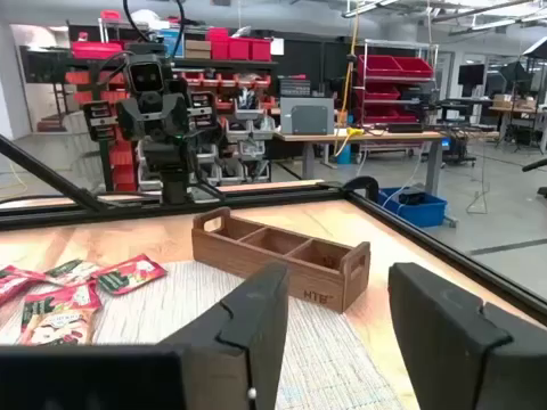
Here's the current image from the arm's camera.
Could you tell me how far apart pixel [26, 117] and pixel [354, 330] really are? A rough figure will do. Approx. 5.6 meters.
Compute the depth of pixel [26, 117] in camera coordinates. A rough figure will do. Approx. 4.9 meters.
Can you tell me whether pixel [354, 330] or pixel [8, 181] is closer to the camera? Pixel [354, 330].
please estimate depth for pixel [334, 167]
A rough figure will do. Approx. 4.1 meters.
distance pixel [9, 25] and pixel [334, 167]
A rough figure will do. Approx. 4.2 meters.
